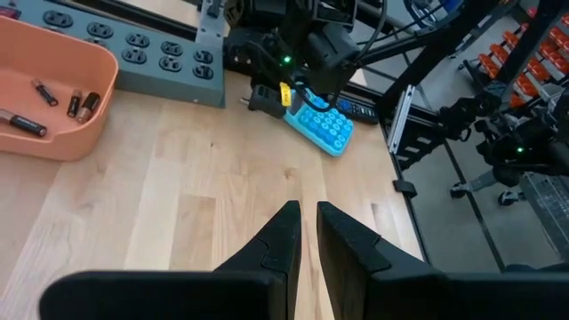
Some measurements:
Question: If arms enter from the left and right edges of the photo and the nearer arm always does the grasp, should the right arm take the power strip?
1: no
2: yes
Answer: 1

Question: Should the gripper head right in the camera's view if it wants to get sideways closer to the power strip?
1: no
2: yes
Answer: 1

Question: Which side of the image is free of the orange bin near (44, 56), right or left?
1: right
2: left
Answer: 1

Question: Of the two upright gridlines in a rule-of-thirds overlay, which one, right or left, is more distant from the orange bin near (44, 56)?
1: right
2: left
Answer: 1

